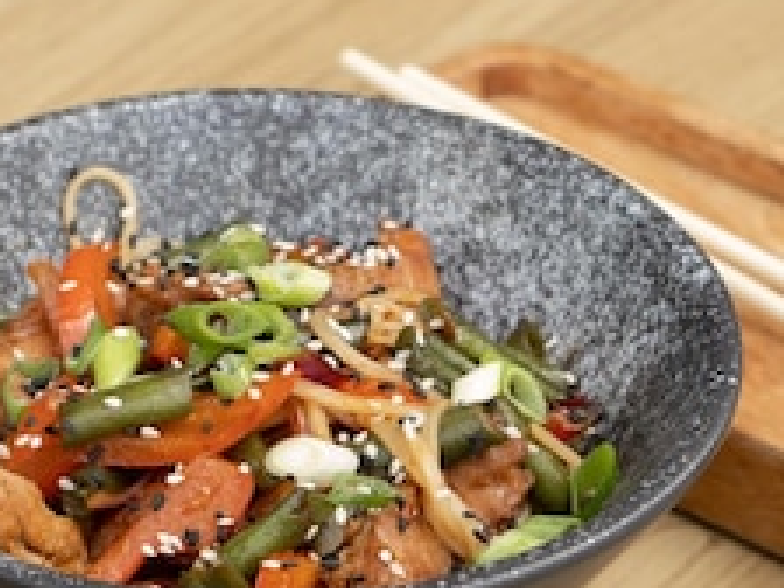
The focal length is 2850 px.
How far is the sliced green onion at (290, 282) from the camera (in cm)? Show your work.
Edges: (250, 270), (329, 294)
Physical span: about 2.9 cm
Span in pixels = sqrt((329 - 250)^2 + (294 - 270)^2) = 83 px
Depth = focal length * physical span / span in pixels = 2850 * 2.9 / 83 = 99.6 cm
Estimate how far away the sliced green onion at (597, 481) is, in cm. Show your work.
Edges: (614, 446), (572, 513)
Physical span: about 2.7 cm
Span in pixels = sqrt((614 - 572)^2 + (513 - 446)^2) = 79 px
Depth = focal length * physical span / span in pixels = 2850 * 2.7 / 79 = 97.4 cm
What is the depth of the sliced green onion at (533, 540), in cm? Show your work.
Edges: (476, 561), (576, 517)
Physical span: about 3.6 cm
Span in pixels = sqrt((576 - 476)^2 + (561 - 517)^2) = 109 px
Depth = focal length * physical span / span in pixels = 2850 * 3.6 / 109 = 94.1 cm
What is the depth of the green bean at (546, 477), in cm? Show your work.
Edges: (546, 448), (546, 512)
Physical span: about 2.2 cm
Span in pixels = 512 - 448 = 64 px
Depth = focal length * physical span / span in pixels = 2850 * 2.2 / 64 = 98.0 cm
